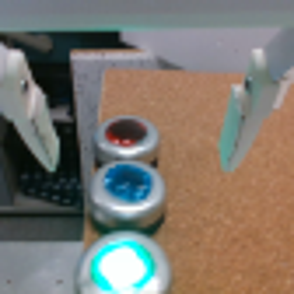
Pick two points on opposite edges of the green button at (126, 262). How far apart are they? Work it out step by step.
Real size ≈ 6.0 cm
Edges: (82, 262), (166, 262)
Size in pixels = 166 − 82 = 84 px
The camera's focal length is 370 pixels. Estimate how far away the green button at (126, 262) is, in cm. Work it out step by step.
Distance = focal length × real size / size in pixels = 370 × 6.0 / 84 = 26.4 cm
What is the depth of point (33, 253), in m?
0.798
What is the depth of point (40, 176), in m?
1.974
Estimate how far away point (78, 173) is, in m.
2.014
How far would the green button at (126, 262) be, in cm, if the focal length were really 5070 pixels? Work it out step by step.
Distance = focal length × real size / size in pixels = 5070 × 6.0 / 84 = 362.1 cm
